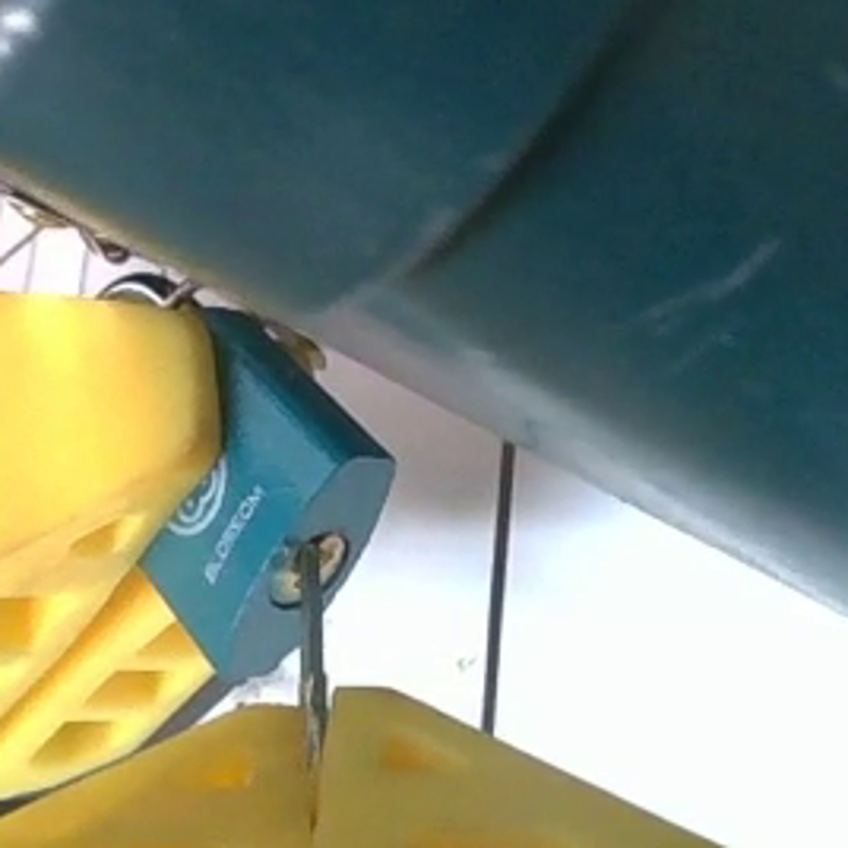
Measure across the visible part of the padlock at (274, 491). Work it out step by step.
True size ≈ 3.0 cm
Edge pixels: (228, 677), (305, 367)
Apparent size = √((305 − 228)² + (677 − 367)²) = 319 px
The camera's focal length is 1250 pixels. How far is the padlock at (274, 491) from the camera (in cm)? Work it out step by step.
Depth = focal length × true size ÷ apparent size = 1250 × 3.0 ÷ 319 = 11.8 cm
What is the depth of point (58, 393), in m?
0.11
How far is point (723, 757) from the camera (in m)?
0.16
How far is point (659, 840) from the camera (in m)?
0.07
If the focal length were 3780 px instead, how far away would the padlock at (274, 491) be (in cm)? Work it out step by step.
Depth = focal length × true size ÷ apparent size = 3780 × 3.0 ÷ 319 = 35.5 cm
